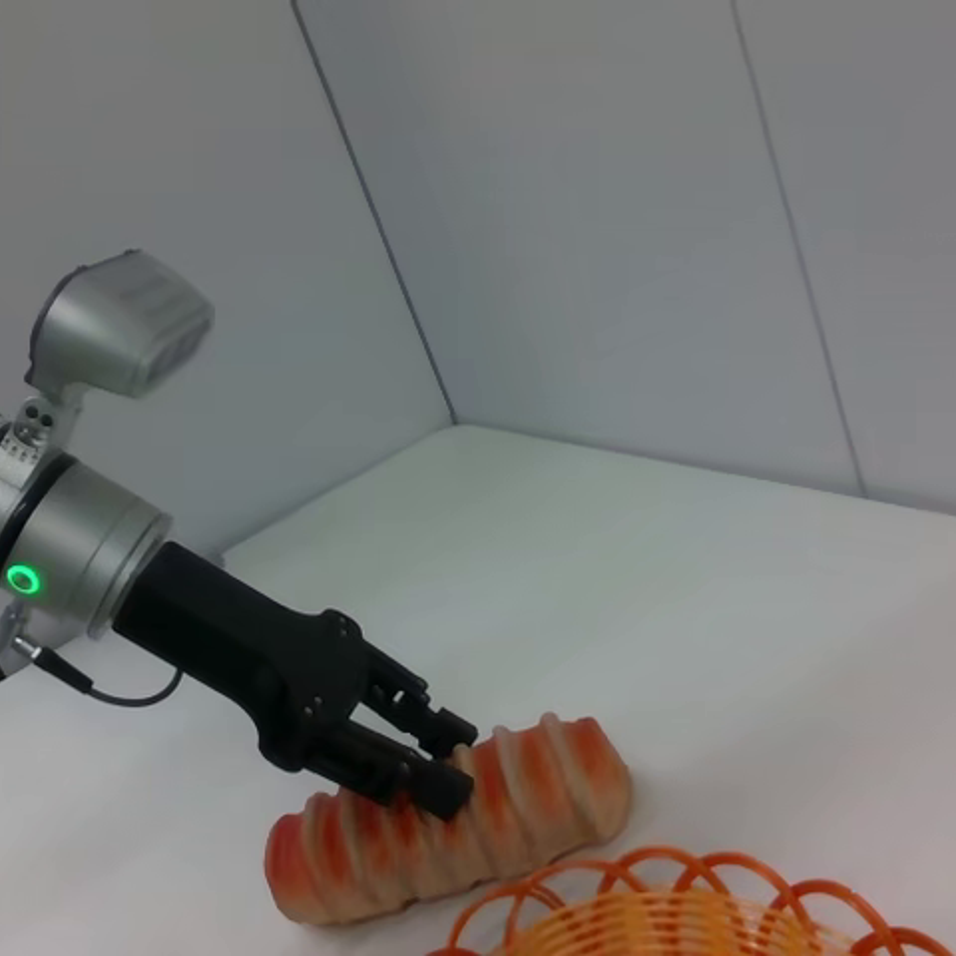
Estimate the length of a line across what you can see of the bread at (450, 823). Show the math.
Actual size ~ 14.5 cm
Endpoints: (269, 889), (621, 761)
Size in the image = sqrt((621 - 269)**2 + (889 - 761)**2) = 375 px
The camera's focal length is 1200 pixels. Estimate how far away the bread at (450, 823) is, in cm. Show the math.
Distance from the camera = focal length * actual size / size in the image = 1200 * 14.5 / 375 = 46.4 cm
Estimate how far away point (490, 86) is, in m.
0.740
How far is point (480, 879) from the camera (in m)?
0.450
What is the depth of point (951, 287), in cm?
52.3
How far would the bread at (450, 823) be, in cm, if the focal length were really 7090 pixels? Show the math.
Distance from the camera = focal length * actual size / size in the image = 7090 * 14.5 / 375 = 274.1 cm
